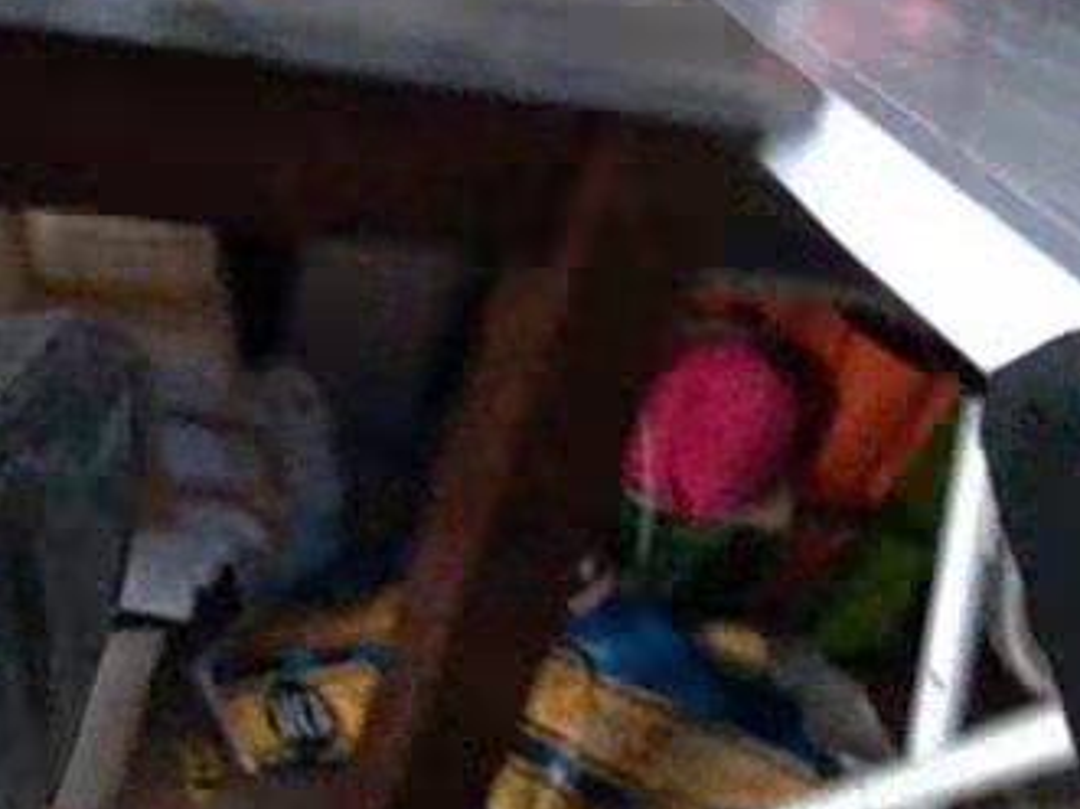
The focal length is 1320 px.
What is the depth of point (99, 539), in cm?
9.1
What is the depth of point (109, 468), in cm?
9.2
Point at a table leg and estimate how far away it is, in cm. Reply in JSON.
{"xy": [575, 327], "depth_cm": 48.7}
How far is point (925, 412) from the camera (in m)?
1.010
